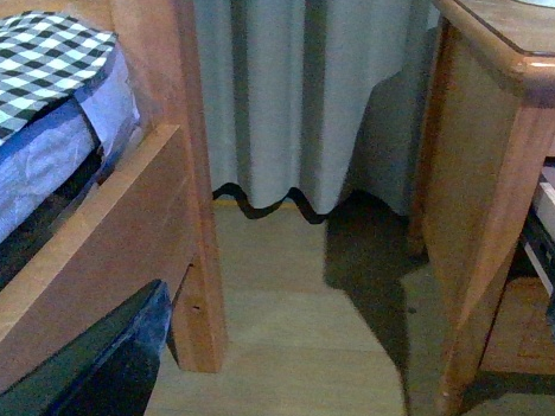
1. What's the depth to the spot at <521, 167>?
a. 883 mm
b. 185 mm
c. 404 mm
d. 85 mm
c
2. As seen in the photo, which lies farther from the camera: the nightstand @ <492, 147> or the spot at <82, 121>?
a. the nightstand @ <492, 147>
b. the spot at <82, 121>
a
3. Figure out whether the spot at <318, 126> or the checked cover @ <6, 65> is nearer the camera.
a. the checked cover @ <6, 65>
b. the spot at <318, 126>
a
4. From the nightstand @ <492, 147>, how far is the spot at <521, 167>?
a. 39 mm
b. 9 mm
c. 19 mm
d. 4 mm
a
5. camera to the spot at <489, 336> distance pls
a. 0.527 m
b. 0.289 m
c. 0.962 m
a
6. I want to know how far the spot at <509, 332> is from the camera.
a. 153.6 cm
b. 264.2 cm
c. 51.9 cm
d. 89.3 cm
c
